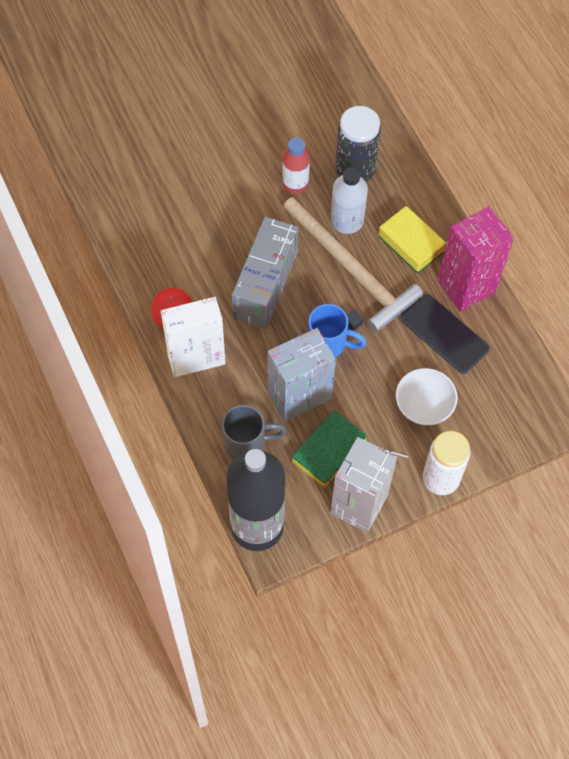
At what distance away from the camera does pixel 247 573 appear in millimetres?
2184

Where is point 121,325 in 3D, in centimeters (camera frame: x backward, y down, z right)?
(-330.5, -13.4, -40.1)

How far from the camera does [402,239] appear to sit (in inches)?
94.49

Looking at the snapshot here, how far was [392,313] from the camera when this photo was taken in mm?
2351

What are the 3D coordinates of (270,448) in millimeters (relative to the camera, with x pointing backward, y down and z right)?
(-2271, 117, -24)

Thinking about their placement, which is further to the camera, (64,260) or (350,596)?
(64,260)

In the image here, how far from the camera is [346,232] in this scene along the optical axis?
8.005 ft

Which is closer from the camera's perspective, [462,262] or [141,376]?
[462,262]

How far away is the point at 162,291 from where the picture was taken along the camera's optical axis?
2325 millimetres

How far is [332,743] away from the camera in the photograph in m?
2.897

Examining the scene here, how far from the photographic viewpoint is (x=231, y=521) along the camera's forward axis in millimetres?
2138

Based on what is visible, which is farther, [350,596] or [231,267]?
[350,596]

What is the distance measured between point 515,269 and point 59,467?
1234 mm

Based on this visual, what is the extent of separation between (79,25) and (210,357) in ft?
2.592

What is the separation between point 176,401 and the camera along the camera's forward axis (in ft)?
7.561

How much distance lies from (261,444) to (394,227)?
0.482 m

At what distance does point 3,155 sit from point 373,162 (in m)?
1.406
